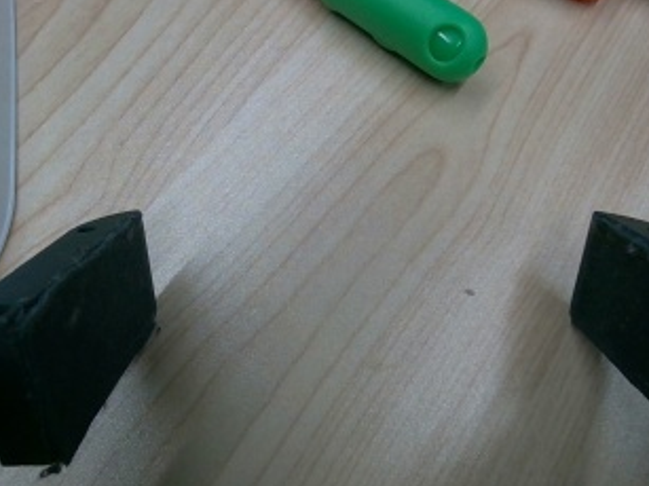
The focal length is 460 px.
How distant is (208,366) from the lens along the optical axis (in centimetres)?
9.2

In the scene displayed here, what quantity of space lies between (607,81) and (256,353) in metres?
0.114

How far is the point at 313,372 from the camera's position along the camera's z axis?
9.2cm

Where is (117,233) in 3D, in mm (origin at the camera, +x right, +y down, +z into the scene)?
(-33, -2, 73)

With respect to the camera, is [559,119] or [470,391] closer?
[470,391]

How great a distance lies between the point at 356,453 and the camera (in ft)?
0.281

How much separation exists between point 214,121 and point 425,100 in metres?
0.054

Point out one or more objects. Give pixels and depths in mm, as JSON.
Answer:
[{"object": "light green marker", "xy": [406, 24], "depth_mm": 113}]

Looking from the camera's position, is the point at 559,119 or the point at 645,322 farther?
the point at 559,119

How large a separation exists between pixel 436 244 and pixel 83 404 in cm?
7.4

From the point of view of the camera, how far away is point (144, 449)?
86mm

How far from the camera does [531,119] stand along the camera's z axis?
4.57 inches

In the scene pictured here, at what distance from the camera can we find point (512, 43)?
0.126m

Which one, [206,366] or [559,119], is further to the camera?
[559,119]

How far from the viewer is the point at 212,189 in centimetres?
10.9

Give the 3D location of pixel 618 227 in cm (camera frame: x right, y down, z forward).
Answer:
(4.8, -0.3, 7.4)

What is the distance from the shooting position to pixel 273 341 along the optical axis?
0.309ft

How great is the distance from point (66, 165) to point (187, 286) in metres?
0.045
